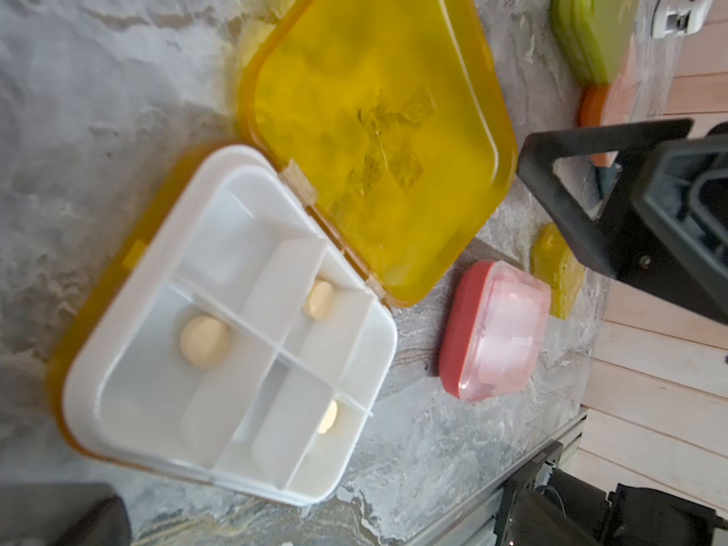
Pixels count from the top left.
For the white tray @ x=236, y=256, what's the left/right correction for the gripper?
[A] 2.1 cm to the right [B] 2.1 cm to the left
B

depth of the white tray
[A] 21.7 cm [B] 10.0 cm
B

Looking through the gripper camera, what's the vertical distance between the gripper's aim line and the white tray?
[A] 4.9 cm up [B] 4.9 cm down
A

